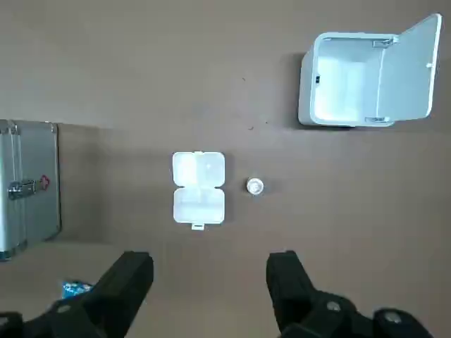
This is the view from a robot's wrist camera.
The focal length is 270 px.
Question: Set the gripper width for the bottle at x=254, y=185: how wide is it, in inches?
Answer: 1.5

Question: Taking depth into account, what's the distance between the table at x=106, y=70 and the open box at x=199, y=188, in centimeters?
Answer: 32.0

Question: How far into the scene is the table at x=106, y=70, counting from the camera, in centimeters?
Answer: 57.2

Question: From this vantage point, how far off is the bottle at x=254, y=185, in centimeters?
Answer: 55.2

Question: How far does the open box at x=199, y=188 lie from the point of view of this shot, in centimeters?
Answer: 58.7

